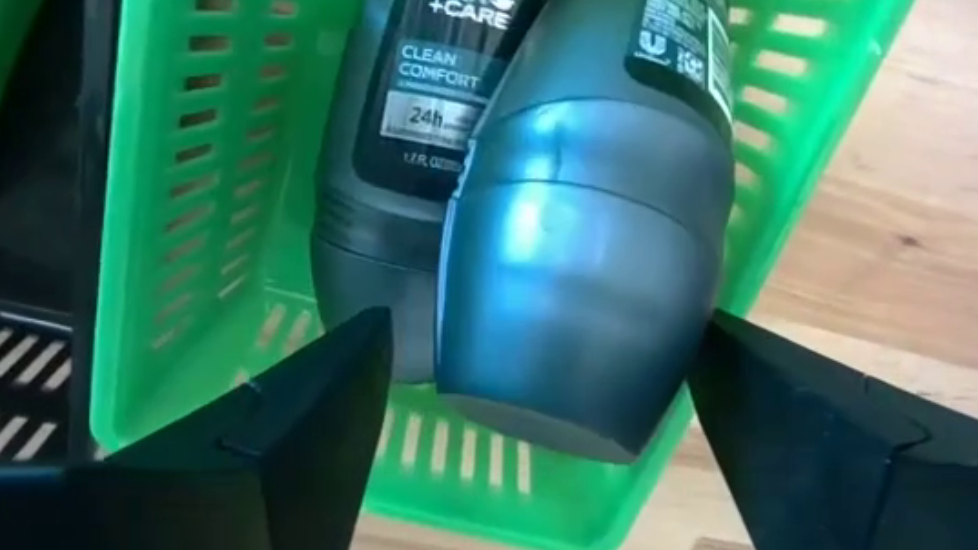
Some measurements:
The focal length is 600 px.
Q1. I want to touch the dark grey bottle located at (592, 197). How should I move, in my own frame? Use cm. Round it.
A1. right by 0 centimetres, up by 3 centimetres, back by 2 centimetres

